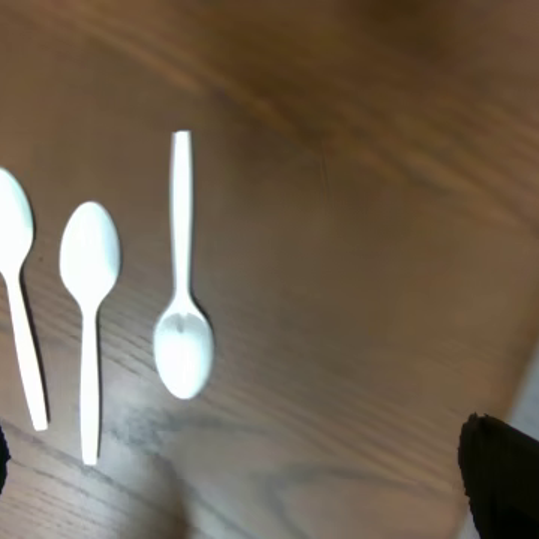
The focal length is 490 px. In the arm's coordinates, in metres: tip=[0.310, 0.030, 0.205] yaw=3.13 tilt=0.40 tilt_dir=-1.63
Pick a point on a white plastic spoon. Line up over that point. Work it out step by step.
White plastic spoon: pixel (183, 339)
Going straight down, the gripper lands at: (219, 302)
Offset right in the image ~ -0.023 m
Offset up in the image ~ -0.023 m
Image right, in the arm's axes = (cos(yaw), sin(yaw)) = (cos(3.13), sin(3.13)) = (-1.000, 0.012)
Image up, in the arm's axes = (-sin(yaw), cos(yaw)) = (-0.012, -1.000)
Move = offset right * image right + offset up * image up = -0.023 * (-1.000, 0.012) + (-0.023) * (-0.012, -1.000) = (0.023, 0.023) m
Goal = tip + move = (0.310, 0.030) + (0.023, 0.023) = (0.333, 0.053) m
Length of the move = sqrt(0.023**2 + 0.023**2) = 0.033 m
Lined up to begin with (within 0.02 m)? 0.033 >= 0.02, so no
